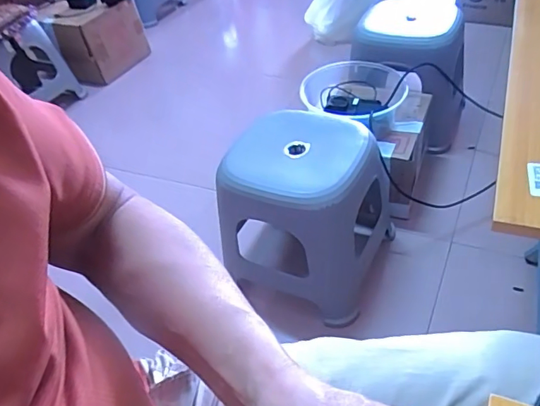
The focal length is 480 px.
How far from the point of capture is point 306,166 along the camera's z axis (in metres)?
0.848

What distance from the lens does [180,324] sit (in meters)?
0.321

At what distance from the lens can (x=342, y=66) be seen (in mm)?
1179

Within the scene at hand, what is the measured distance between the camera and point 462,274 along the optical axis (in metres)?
1.020

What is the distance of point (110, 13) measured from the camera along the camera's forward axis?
5.865 ft

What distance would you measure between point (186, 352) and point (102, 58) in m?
1.615

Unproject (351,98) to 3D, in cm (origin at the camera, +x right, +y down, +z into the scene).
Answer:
(19.5, -24.7, 112.6)

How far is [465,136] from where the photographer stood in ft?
4.128

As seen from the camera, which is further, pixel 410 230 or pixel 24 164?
pixel 410 230

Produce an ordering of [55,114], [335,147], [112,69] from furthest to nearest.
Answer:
[112,69]
[335,147]
[55,114]

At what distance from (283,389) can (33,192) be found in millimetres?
164

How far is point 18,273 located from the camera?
0.784 feet

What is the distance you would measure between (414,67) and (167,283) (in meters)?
0.990

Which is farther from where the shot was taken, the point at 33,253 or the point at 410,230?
the point at 410,230

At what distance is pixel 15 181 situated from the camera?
0.810 feet

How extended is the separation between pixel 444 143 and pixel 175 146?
130.2 centimetres

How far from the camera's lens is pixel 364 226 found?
1.114m

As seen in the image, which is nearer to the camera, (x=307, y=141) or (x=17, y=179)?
(x=17, y=179)

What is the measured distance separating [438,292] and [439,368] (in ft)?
2.304

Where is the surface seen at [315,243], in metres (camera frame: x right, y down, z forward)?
(0.081, 0.070, 0.831)

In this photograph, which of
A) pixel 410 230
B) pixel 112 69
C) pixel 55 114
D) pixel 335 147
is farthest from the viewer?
pixel 112 69

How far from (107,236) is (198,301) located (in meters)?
0.093

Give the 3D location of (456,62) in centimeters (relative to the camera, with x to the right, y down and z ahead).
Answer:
(48.0, -35.7, 119.6)
